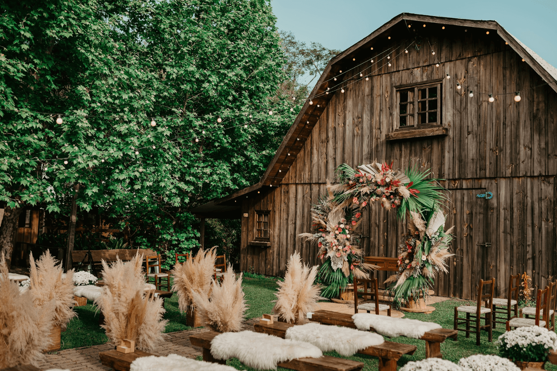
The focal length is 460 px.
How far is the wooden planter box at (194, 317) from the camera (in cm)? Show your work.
Edge pixels: (188, 306), (194, 327)
Physical size ≈ 32.6 cm
Size in the image = √((194 − 188)² + (327 − 306)²) = 22 px
Depth = focal length × physical size ÷ size in the image = 460 × 32.6 ÷ 22 = 681.6 cm
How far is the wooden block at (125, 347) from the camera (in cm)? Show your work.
Edge pixels: (116, 346), (134, 346)
Physical size ≈ 15.0 cm
Size in the image = 134 − 116 = 18 px
Depth = focal length × physical size ÷ size in the image = 460 × 15.0 ÷ 18 = 383.3 cm
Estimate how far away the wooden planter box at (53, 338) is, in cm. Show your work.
Edge pixels: (59, 325), (50, 351)
Physical size ≈ 31.4 cm
Size in the image = √((59 − 50)² + (351 − 325)²) = 28 px
Depth = focal length × physical size ÷ size in the image = 460 × 31.4 ÷ 28 = 515.9 cm
